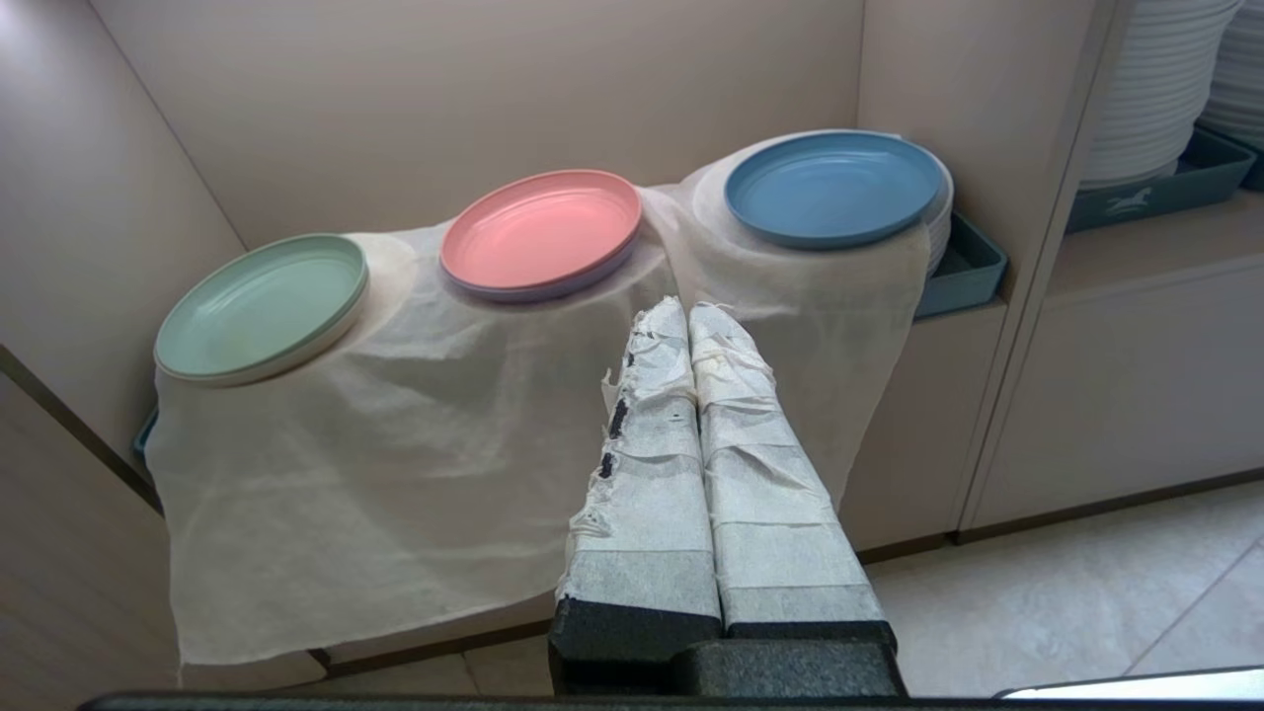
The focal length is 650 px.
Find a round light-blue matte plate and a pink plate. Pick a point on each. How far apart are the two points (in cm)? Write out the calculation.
Round light-blue matte plate: pixel (831, 189), depth ≈ 63.3 cm
Pink plate: pixel (550, 225), depth ≈ 64.1 cm
Offset across the image ≈ 28.1 cm
Depth offset = 64.1 - 63.3 = 0.8 cm
Distance = √(offset across the image² + depth offset²) = √(28.1² + 0.8²) = 28.1 cm
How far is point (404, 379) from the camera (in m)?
0.54
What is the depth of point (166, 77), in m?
0.69
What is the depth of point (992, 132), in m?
0.55
